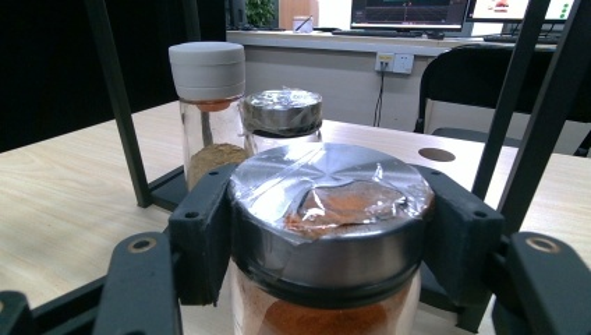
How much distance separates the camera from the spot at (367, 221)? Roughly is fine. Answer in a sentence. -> Relative to the camera, the spot at (367, 221) sits at a depth of 0.07 meters.
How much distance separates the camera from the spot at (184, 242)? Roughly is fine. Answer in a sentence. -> Relative to the camera, the spot at (184, 242) sits at a depth of 0.07 meters.
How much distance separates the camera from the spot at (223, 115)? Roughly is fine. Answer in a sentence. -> Relative to the camera, the spot at (223, 115) sits at a depth of 0.26 meters.
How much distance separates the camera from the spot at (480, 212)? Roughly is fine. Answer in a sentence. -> Relative to the camera, the spot at (480, 212) sits at a depth of 0.07 meters.
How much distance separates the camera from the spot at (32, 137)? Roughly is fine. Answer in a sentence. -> Relative to the camera, the spot at (32, 137) sits at a depth of 1.05 meters.
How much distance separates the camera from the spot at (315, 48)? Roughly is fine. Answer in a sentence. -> Relative to the camera, the spot at (315, 48) sits at a depth of 1.62 meters.
